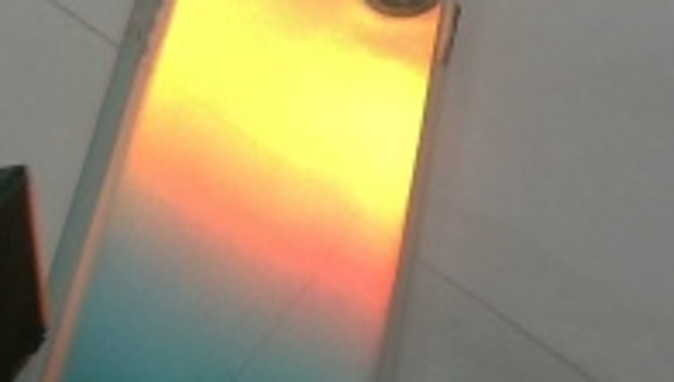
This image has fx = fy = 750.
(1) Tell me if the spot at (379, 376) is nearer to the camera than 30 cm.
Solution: Yes
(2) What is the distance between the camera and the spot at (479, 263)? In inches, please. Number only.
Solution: 6.3
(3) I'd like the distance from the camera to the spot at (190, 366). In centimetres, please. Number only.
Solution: 15.8
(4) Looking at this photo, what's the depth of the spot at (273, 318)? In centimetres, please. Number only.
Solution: 16.0
